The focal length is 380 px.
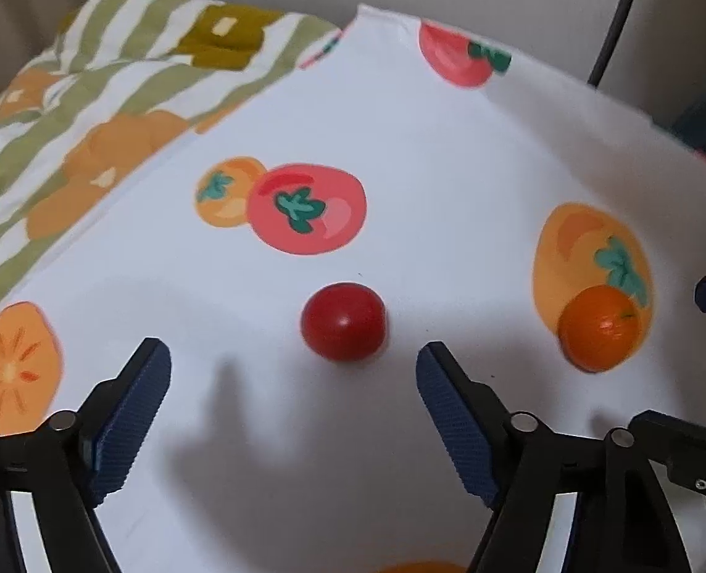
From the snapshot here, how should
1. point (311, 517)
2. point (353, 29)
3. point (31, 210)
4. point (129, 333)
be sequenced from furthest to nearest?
1. point (31, 210)
2. point (353, 29)
3. point (129, 333)
4. point (311, 517)

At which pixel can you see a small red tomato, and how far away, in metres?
[344,322], 0.138 metres

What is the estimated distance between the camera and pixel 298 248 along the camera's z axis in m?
0.179

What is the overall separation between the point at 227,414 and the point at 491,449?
111mm

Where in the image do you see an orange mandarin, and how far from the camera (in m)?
(602, 328), 0.132 m

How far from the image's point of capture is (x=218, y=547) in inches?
4.76

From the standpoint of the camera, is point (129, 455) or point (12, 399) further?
point (12, 399)

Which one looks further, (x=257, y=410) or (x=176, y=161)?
(x=176, y=161)

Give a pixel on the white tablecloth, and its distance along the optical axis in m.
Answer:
[421,145], 0.208 m

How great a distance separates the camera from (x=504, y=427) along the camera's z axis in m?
0.079

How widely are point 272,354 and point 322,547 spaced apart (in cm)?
8.5

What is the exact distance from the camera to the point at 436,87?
22.7 centimetres

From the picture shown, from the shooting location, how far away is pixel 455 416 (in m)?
0.090

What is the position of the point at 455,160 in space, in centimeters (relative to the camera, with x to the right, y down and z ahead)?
(6.0, -7.0, 20.2)

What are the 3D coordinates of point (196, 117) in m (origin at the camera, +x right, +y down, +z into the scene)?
(-0.217, -0.238, 0.465)

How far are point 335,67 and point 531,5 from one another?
0.498 metres

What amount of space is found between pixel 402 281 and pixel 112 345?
5.59 inches

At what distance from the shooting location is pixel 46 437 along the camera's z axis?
0.057 meters

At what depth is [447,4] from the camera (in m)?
0.562

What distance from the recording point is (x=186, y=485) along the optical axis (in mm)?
132
